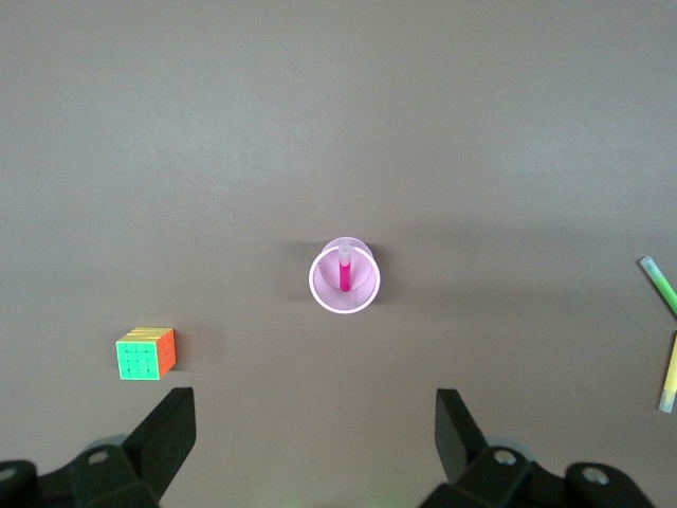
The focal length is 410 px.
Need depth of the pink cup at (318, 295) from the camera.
21.1 in
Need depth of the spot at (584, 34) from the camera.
21.6 in
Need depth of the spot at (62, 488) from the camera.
4.0 in
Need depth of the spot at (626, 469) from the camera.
26.3 in
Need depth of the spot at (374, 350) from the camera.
25.3 in
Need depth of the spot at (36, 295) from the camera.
25.4 in
